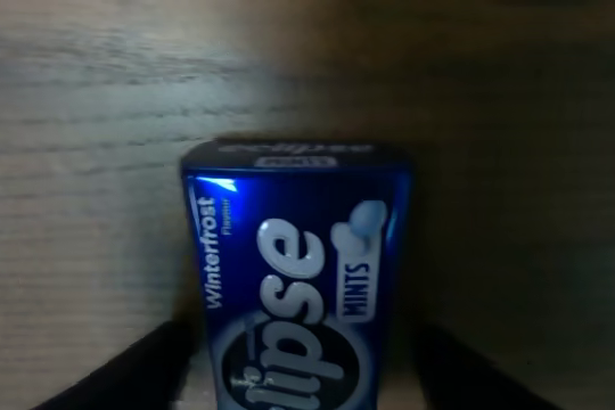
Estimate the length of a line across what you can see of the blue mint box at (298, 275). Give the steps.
Actual span ≈ 3.4 cm
Opposite edges: (201, 275), (393, 275)
Apparent span = 393 − 201 = 192 px
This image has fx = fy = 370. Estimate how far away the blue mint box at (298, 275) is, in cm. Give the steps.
Distance from the camera = focal length × actual span ÷ apparent span = 370 × 3.4 ÷ 192 = 6.6 cm
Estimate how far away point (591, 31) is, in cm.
7.3
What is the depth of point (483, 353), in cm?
9.9
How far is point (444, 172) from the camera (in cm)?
8.2
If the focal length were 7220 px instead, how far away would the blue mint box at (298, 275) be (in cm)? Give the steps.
Distance from the camera = focal length × actual span ÷ apparent span = 7220 × 3.4 ÷ 192 = 127.9 cm
